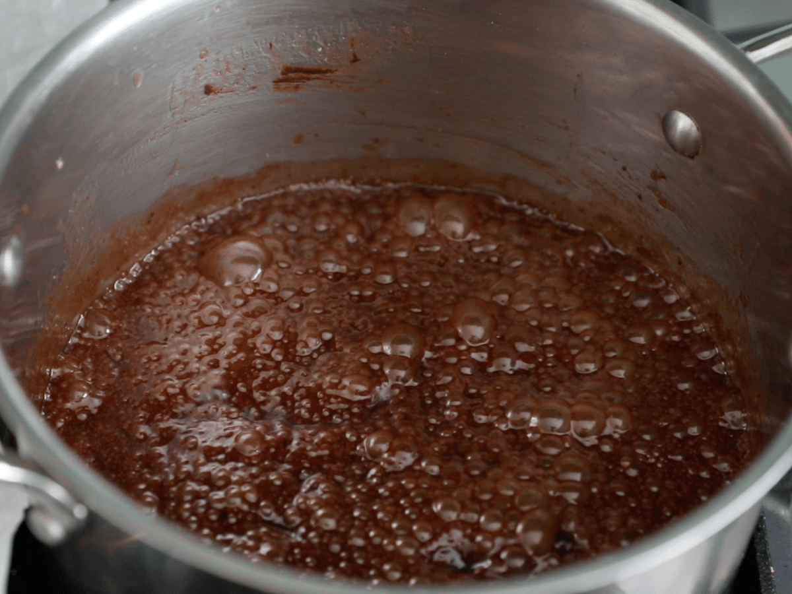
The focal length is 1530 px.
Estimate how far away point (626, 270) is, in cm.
41.4
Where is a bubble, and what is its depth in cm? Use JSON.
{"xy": [234, 261], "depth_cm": 40.4}
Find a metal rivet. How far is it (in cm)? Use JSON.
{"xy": [682, 133], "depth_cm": 39.0}
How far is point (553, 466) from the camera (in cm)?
36.1
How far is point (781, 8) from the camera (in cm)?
45.8
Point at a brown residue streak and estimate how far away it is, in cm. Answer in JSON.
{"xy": [301, 74], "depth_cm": 41.4}
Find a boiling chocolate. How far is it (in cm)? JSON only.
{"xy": [400, 387], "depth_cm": 38.0}
